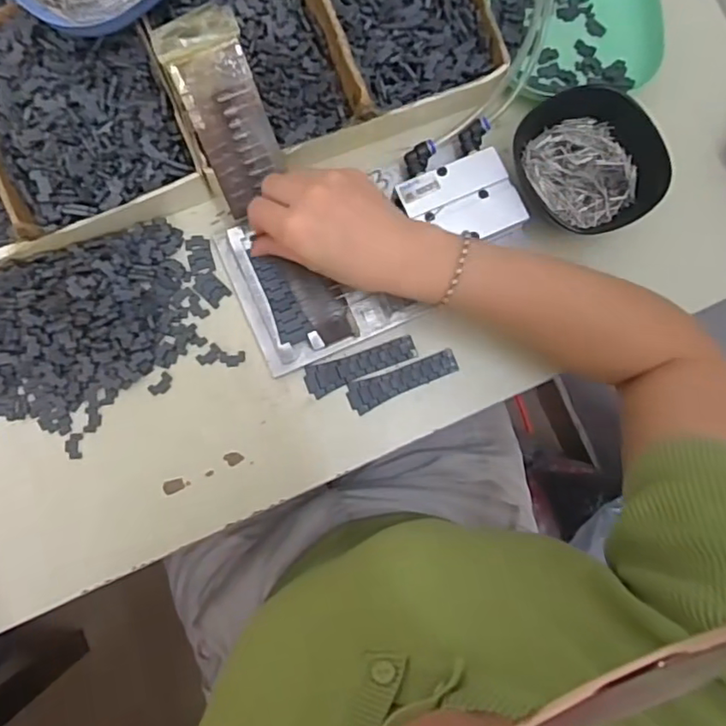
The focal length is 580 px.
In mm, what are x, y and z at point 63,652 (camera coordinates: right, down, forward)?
(-509, 493, 995)

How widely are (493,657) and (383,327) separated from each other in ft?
0.759

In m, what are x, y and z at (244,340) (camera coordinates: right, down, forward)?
(-0.089, -0.017, 0.436)

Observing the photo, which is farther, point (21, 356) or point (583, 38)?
point (583, 38)

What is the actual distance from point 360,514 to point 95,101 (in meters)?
0.396

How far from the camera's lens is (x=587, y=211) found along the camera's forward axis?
1.444 feet

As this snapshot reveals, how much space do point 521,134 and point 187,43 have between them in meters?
0.243

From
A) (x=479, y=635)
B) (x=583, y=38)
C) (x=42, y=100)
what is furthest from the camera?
(x=583, y=38)

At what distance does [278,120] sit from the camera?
0.429 metres

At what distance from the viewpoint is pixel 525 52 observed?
1.422ft

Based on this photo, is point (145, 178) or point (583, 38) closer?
point (145, 178)

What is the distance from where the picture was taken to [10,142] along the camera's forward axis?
1.274ft

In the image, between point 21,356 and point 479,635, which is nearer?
point 479,635

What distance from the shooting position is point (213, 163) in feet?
1.318

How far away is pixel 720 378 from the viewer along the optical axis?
1.166 feet

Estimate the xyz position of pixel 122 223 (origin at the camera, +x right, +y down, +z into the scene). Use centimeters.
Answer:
(-17.8, -10.3, 43.2)

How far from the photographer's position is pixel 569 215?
1.442 ft

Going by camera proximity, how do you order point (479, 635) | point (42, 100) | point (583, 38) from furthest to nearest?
point (583, 38) > point (42, 100) > point (479, 635)

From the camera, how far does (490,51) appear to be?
442 mm

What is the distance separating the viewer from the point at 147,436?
0.422m

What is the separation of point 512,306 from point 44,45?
0.381 meters

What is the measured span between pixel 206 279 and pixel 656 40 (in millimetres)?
392
